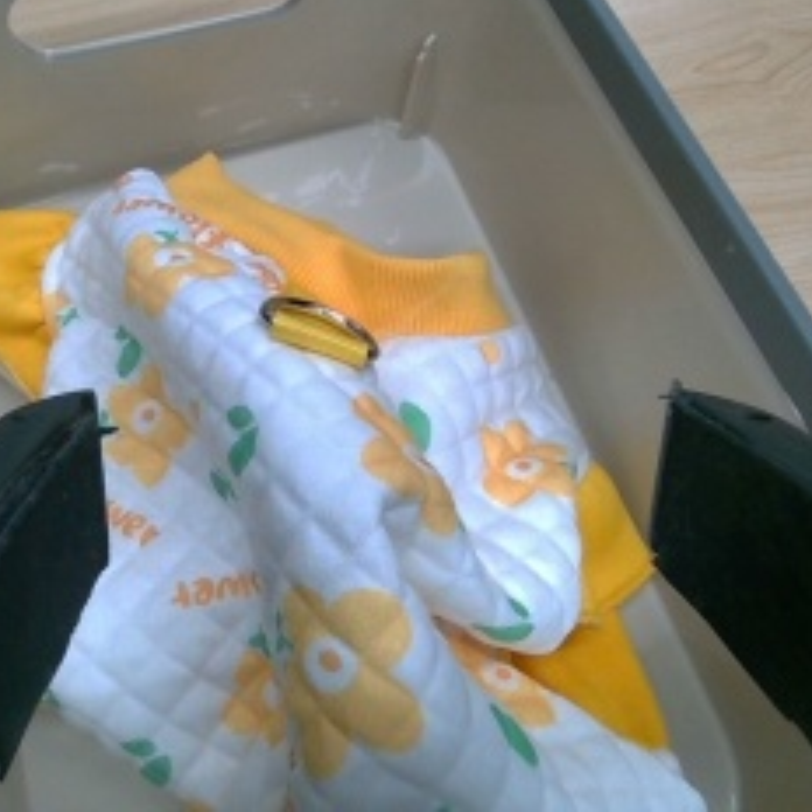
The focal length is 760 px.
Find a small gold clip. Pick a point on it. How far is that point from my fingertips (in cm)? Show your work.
Where the fingertips would meet: at (366, 442), depth ≈ 11.4 cm
Small gold clip: at (320, 334), depth ≈ 14.8 cm
Ahead = object depth - fingertip depth = 14.8 - 11.4 = 3.4 cm
Right of the fingertips ≈ -0.6 cm
Down from the fingertips ≈ -1.9 cm
Straight-line distance = √(ahead² + right² + down²) = √(3.4² + (-0.6)² + (-1.9)²) = 3.9 cm
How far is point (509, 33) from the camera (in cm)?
21.1
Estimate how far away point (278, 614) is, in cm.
13.0
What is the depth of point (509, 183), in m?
0.231
